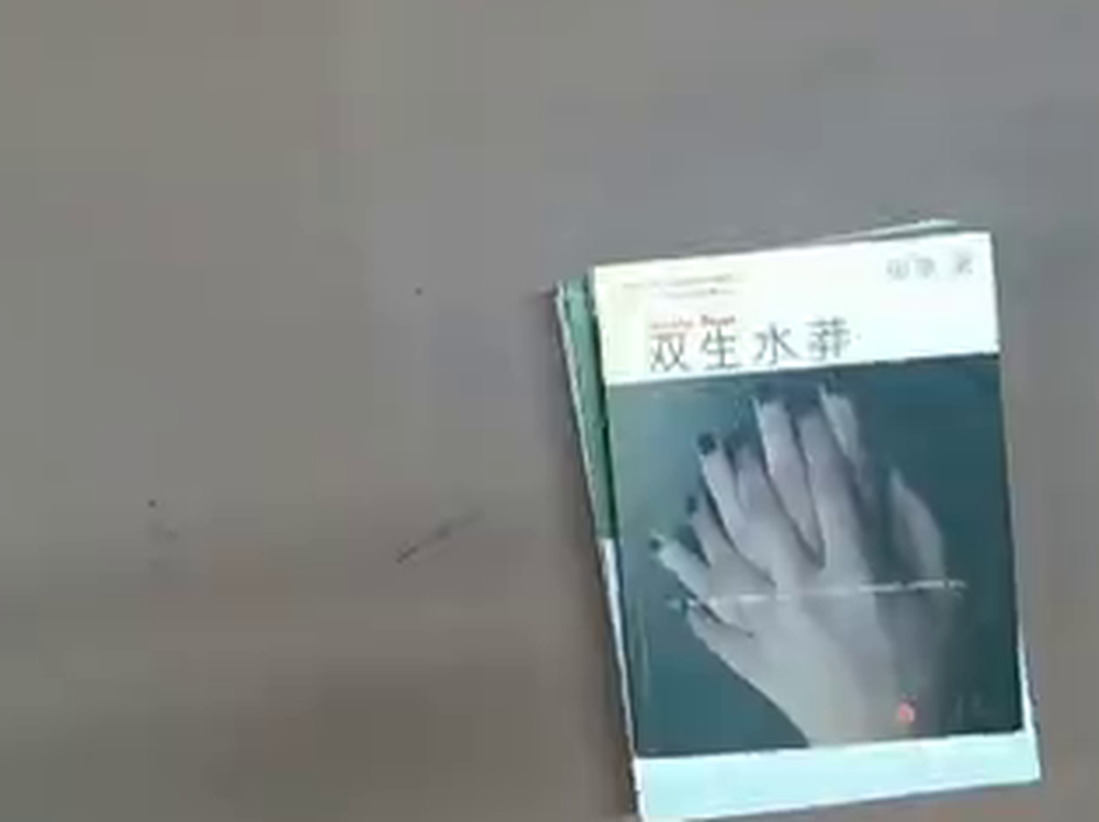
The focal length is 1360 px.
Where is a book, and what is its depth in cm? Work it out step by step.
Position in the image: (789, 411)
Endpoints: (772, 254), (837, 803)
Size in the image = √((837 − 772)² + (803 − 254)²) = 553 px
Actual size ≈ 24.0 cm
Depth = focal length × actual size / size in the image = 1360 × 24.0 / 553 = 59.0 cm
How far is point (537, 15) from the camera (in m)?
0.626
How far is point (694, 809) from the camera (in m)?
0.589
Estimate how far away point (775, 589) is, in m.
0.576
